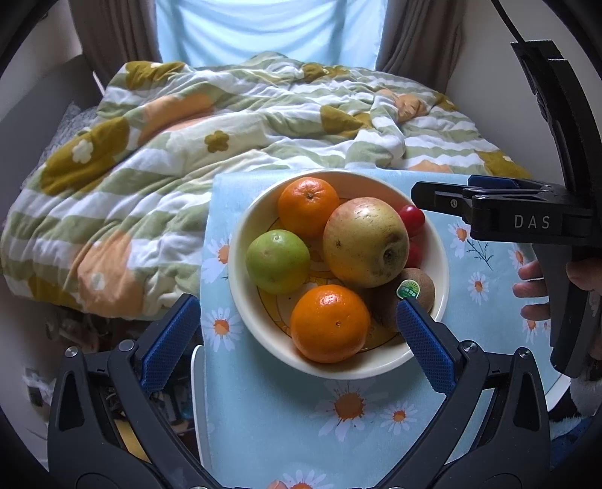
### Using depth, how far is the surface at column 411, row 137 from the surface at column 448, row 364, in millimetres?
796 mm.

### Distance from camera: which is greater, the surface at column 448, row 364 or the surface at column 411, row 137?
The surface at column 411, row 137.

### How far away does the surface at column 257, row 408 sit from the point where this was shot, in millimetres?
146 mm.

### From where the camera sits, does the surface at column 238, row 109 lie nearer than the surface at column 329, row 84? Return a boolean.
True

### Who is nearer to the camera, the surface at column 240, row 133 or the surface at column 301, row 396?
The surface at column 301, row 396.

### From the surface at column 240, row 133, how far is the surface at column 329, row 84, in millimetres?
524 mm.

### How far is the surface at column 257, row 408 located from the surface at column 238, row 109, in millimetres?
757 mm.

